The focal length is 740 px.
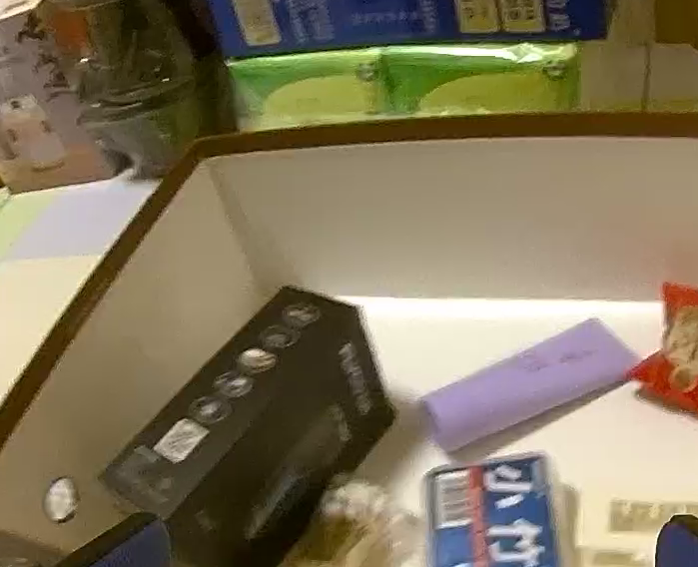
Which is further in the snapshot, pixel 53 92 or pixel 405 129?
pixel 53 92

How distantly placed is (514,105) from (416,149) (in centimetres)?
13.2

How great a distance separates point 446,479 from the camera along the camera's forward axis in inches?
11.65

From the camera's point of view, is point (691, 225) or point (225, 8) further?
point (225, 8)

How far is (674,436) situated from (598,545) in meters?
0.084

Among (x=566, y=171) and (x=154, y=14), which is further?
(x=154, y=14)

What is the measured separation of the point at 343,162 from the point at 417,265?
73mm

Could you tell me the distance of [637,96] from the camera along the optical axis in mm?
549

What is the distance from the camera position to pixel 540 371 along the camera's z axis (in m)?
0.338

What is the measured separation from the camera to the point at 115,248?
339 mm

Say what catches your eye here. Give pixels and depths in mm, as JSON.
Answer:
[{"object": "red snack packet", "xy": [691, 350], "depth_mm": 317}, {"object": "long black carton", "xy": [257, 430], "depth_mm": 286}, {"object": "purple tube", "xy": [526, 385], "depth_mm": 333}, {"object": "white open box", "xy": [516, 211], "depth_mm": 366}, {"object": "blue pack", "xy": [496, 545], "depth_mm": 266}]

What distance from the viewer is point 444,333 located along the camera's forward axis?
40.1 centimetres

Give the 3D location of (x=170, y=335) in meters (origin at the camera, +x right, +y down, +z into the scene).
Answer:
(-0.092, 0.026, 0.375)

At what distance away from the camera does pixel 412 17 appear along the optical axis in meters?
0.461

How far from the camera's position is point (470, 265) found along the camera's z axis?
0.397 m

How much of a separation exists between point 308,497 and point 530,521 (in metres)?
0.100

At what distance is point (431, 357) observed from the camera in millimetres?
391

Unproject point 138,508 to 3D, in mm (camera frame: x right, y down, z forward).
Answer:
(-80, 83, 263)
